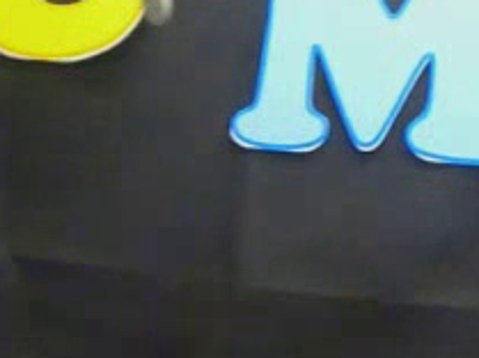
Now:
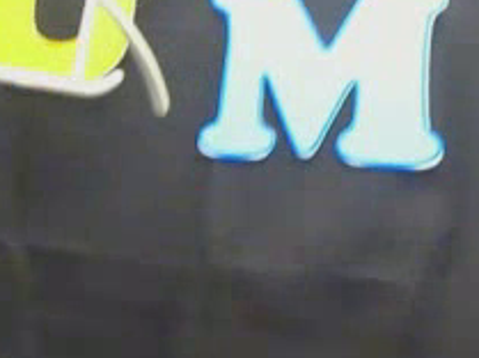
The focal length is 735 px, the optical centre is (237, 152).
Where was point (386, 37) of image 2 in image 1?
[467, 4]
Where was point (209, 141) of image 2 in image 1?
[245, 128]
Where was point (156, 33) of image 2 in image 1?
out of view
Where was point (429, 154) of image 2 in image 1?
out of view
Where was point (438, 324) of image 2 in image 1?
out of view
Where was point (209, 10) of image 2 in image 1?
out of view
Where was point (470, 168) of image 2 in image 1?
out of view
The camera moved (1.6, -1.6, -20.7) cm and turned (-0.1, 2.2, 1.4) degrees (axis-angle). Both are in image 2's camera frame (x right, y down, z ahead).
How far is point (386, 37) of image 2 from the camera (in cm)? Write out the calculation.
In image 1: (467, 4)
Lens distortion: too large to triangulate
Estimated depth ≈ 101.2 cm
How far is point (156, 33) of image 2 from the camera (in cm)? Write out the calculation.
In image 1: out of view, so can't triangulate
Estimated depth ≈ 104.2 cm
